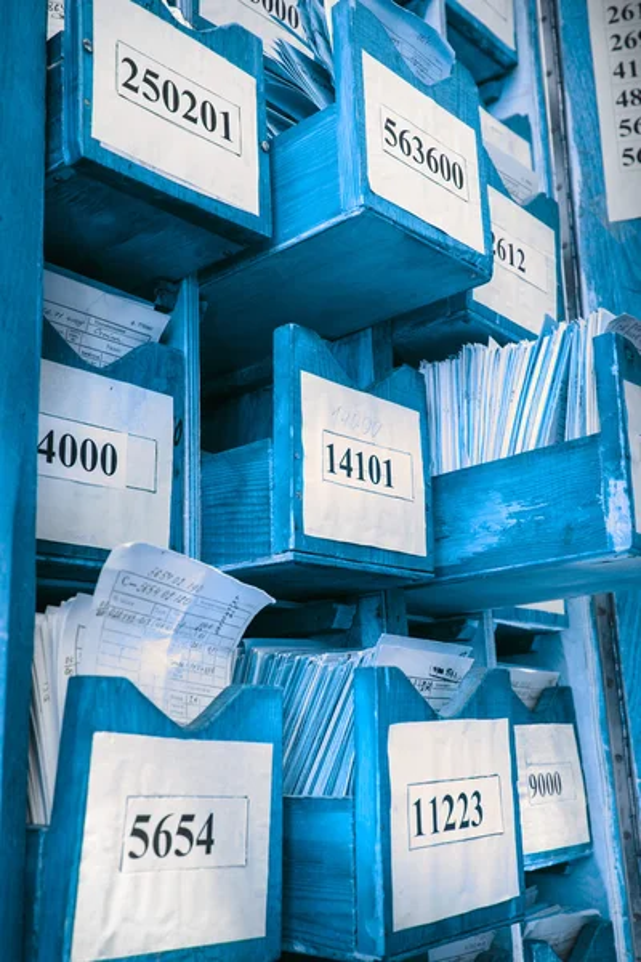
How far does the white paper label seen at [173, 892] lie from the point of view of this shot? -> I'd estimate 0.878 meters.
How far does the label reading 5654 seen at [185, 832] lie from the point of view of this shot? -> I'd estimate 0.889 meters.
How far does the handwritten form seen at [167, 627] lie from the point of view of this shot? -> I'd estimate 0.917 meters.
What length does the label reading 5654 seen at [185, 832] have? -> 0.069 meters.
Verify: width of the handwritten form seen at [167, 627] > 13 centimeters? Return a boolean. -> false
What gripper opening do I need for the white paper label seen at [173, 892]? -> Best guess: 0.108 meters.
